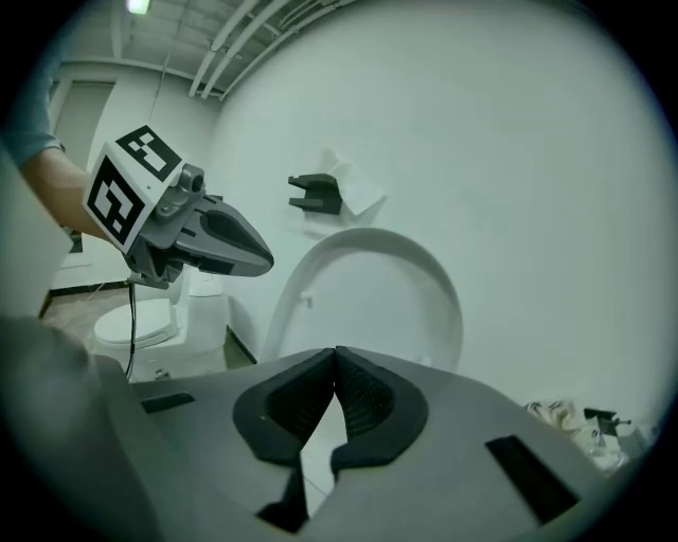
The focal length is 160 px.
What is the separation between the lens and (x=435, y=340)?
7.85 inches

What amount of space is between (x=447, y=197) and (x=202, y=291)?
3.090ft

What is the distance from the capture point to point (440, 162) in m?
0.31

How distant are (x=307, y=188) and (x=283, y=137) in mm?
365

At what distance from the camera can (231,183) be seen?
36.81 inches

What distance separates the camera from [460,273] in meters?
0.32

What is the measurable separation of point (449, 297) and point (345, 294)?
176mm

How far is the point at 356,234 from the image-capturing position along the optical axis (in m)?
0.28

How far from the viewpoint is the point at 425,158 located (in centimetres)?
32.8

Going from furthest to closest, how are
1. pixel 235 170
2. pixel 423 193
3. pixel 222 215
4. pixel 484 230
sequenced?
pixel 235 170
pixel 423 193
pixel 484 230
pixel 222 215

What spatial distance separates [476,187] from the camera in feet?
0.90

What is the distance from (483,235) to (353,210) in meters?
0.32

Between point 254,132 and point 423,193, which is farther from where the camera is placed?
point 254,132

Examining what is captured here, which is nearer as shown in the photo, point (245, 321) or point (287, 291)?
point (287, 291)

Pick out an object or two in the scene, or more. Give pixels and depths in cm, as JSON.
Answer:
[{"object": "lid", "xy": [372, 296], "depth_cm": 27.4}, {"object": "black bracket", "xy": [316, 194], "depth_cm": 51.6}]

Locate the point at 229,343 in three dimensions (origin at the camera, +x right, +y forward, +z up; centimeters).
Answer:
(-83.4, 103.6, -58.1)

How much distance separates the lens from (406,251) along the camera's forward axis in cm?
23.5

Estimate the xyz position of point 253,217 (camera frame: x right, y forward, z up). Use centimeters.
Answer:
(-44.2, 77.1, 26.8)
